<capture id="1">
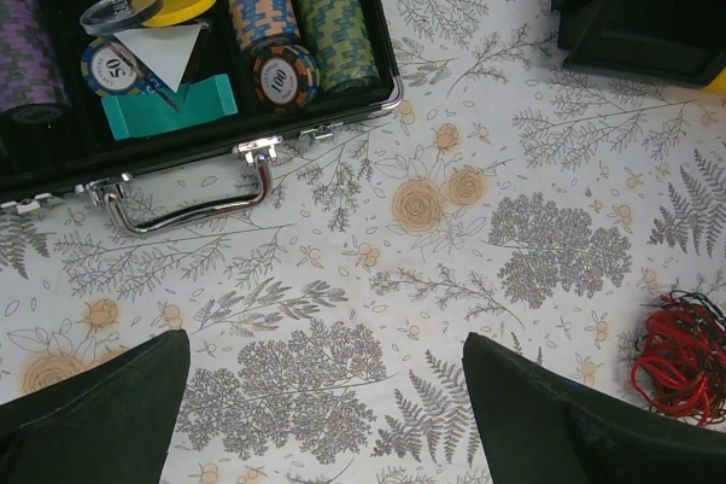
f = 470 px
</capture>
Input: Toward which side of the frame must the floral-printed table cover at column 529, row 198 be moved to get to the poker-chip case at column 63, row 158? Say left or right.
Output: left
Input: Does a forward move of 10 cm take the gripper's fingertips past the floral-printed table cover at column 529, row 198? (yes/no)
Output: no
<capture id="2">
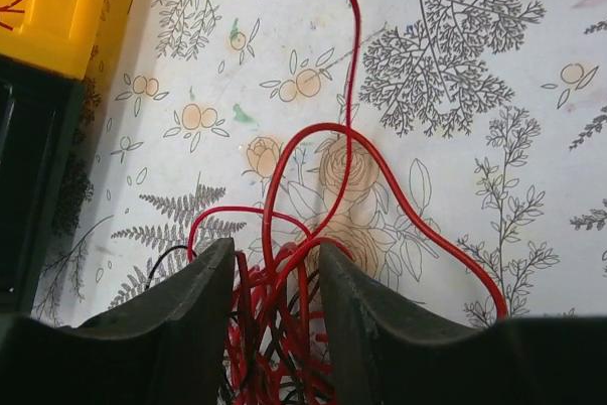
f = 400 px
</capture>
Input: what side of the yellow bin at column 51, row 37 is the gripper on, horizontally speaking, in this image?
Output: right
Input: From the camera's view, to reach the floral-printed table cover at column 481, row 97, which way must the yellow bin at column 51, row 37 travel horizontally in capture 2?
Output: right
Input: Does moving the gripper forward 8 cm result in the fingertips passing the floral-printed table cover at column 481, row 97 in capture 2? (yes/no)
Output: yes
